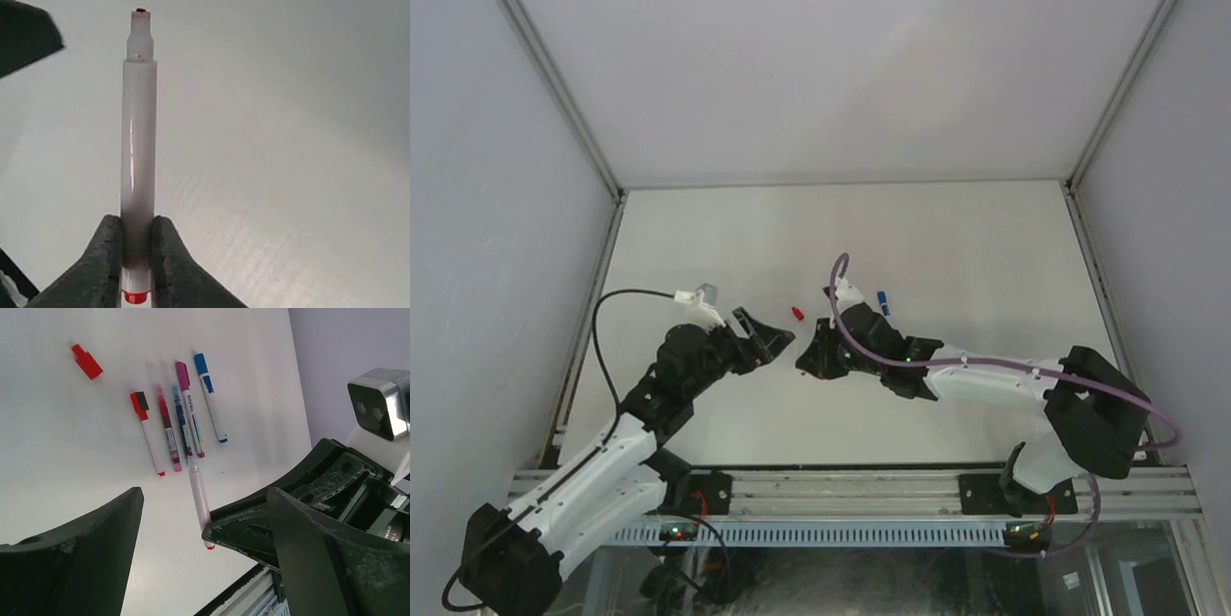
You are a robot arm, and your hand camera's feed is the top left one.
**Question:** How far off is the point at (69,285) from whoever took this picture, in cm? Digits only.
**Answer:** 9

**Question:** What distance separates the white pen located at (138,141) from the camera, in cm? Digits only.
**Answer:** 13

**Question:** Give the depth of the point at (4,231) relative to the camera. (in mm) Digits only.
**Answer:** 350

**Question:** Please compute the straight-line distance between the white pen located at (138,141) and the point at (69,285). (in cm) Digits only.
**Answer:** 5

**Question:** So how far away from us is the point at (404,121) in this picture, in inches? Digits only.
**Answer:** 9

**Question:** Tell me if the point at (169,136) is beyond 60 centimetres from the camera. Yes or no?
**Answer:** No

